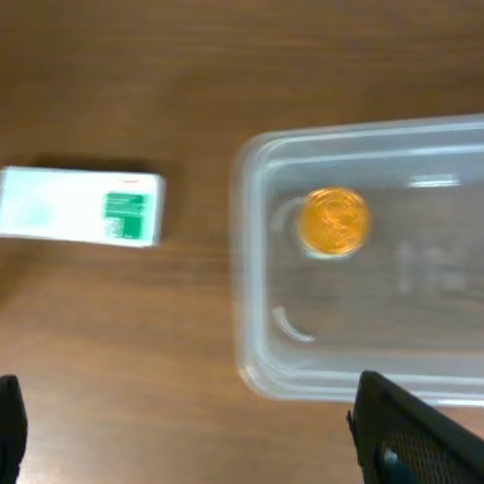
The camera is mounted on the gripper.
L/R offset from the fingertips to the container near (468, 307) (millimetres) = 184 right
distance, fingertips to the gold-lidded jar near (334, 221) (millimetres) = 191
fingertip approach offset of the container near (468, 307) (millimetres) = 171
